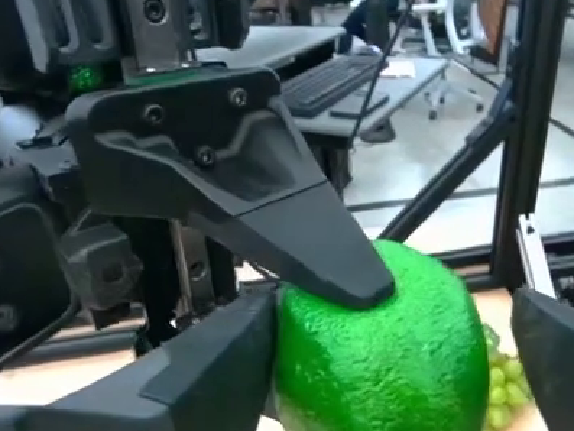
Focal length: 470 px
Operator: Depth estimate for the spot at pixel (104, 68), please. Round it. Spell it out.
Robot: thirteen centimetres
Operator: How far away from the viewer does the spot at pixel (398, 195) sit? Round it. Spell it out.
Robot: two hundred fifty-seven centimetres
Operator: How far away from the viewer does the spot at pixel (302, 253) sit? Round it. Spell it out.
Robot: ten centimetres
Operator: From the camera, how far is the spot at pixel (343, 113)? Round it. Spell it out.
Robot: ninety-nine centimetres
